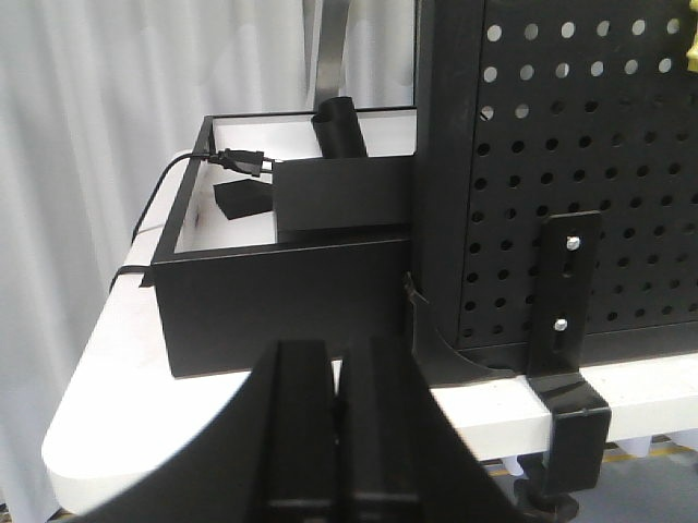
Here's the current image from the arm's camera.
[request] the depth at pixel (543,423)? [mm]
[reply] 271 millimetres
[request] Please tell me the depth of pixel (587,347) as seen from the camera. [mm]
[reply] 292 millimetres
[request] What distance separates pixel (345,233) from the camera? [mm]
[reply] 288 millimetres
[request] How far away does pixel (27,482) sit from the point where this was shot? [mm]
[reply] 1125 millimetres
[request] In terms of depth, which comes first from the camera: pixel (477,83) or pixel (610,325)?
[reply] pixel (477,83)
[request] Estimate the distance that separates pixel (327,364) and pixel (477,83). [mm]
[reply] 165 millimetres
